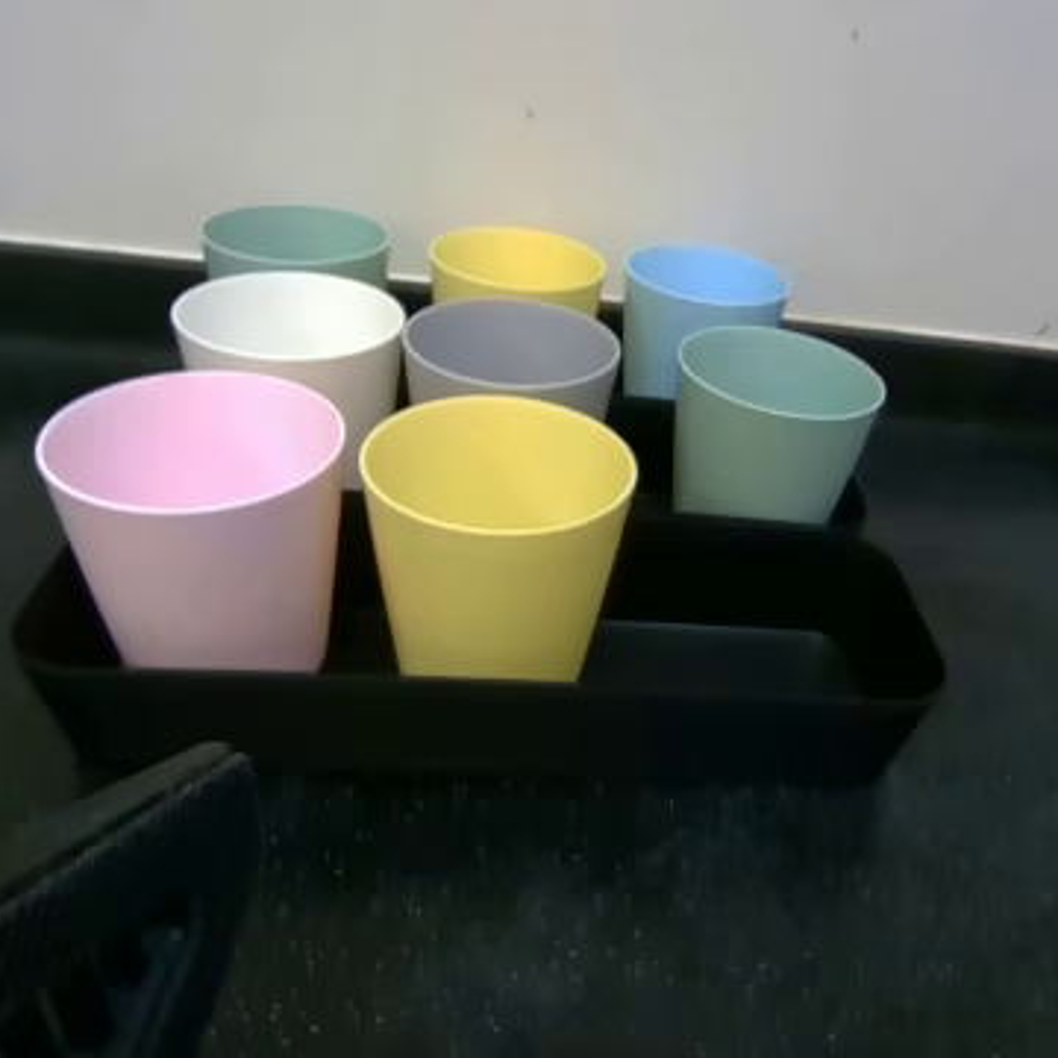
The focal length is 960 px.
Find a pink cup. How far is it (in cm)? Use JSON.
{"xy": [189, 456], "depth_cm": 28.6}
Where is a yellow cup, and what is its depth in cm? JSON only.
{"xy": [495, 471], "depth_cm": 30.9}
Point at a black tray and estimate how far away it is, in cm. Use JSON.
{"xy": [830, 662], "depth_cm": 35.9}
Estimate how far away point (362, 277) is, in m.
0.41
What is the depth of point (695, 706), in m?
0.28
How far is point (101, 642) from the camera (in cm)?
28.8
